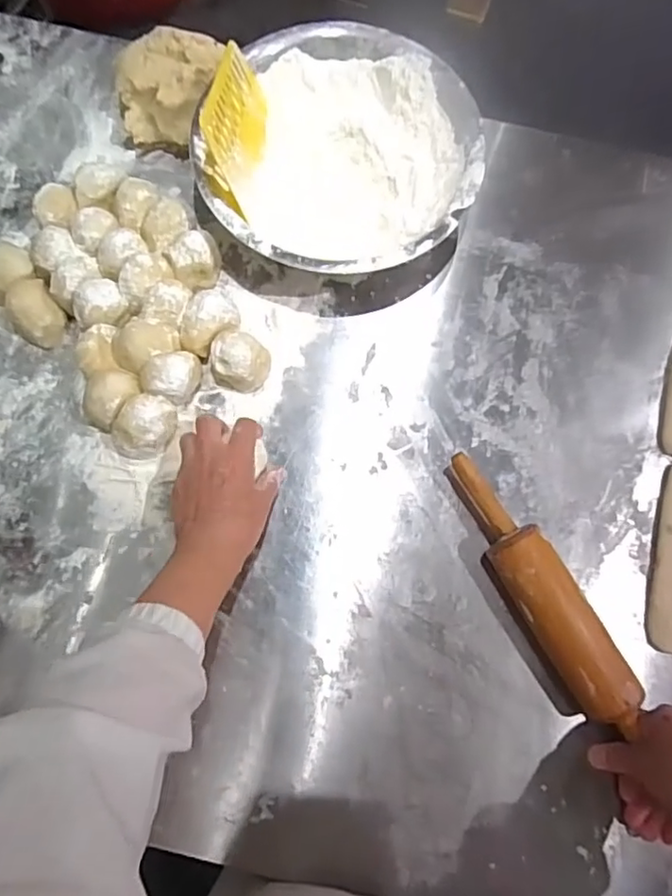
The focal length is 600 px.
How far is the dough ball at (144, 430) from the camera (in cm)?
56.7
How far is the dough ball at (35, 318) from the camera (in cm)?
59.4
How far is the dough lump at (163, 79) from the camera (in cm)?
64.7
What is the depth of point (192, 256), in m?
0.587
